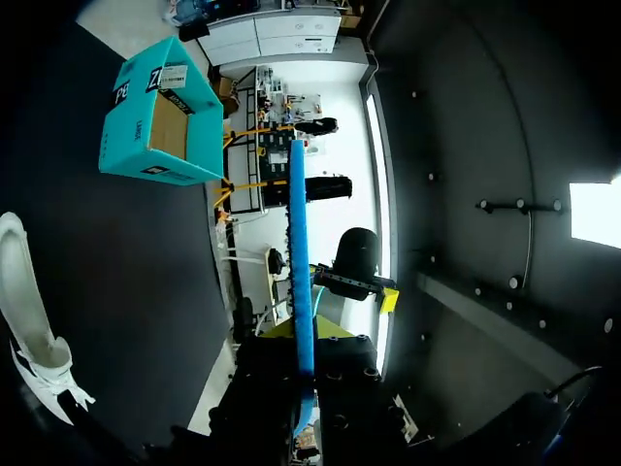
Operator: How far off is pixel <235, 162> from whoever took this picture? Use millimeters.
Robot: 3029
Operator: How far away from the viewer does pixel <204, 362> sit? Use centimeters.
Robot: 57.6
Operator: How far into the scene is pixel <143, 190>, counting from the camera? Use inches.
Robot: 15.2
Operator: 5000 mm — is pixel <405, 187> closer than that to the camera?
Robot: yep
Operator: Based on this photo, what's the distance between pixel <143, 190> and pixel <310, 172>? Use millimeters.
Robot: 2921
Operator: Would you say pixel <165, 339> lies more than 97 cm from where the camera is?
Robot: nope
